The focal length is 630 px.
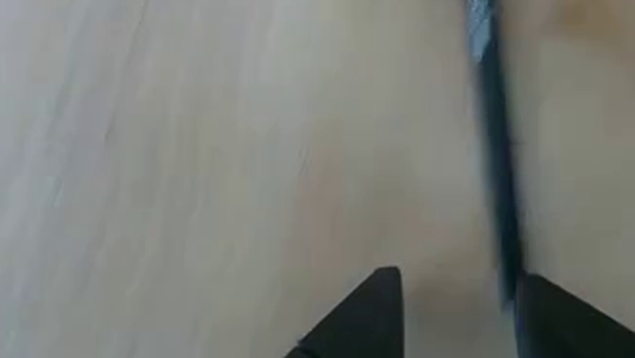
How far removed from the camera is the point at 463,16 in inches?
4.35

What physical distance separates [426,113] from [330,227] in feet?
0.09

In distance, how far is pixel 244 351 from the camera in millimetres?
108

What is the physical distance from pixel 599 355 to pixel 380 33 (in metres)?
0.07

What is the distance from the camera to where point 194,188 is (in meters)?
0.11

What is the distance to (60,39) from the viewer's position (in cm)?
11.6

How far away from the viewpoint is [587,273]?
104mm

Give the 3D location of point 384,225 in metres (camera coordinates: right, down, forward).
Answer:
(0.012, 0.008, 0.108)

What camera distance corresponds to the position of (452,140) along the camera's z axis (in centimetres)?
10.8

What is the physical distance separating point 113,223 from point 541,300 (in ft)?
0.23

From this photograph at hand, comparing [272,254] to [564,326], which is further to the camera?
[272,254]

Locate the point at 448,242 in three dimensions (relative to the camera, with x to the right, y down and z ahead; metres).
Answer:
(0.023, 0.011, 0.107)

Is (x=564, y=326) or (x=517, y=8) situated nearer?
(x=564, y=326)

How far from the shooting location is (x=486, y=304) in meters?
0.10

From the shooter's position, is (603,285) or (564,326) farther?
(603,285)

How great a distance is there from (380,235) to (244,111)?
3.2cm

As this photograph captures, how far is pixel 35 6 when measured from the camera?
0.382ft

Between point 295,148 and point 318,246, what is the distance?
0.02 meters

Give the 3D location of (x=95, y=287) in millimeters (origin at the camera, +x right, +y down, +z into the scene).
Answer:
(-36, 18, 111)

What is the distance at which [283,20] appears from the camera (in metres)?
0.11
